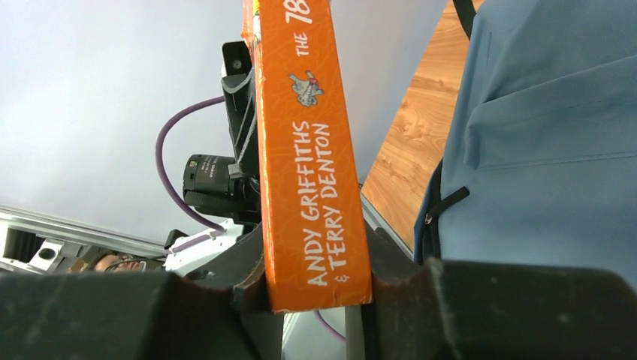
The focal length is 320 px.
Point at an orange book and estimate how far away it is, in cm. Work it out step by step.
Position in the image: (315, 239)
Edges: (260, 156), (352, 147)
Span in pixels = √((352 - 260)² + (156 - 147)²) = 92 px
True span ≈ 2.8 cm
Depth = focal length × true span / span in pixels = 320 × 2.8 / 92 = 9.7 cm
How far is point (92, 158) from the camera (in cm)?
65.5
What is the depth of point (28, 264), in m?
0.680
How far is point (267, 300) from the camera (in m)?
0.086
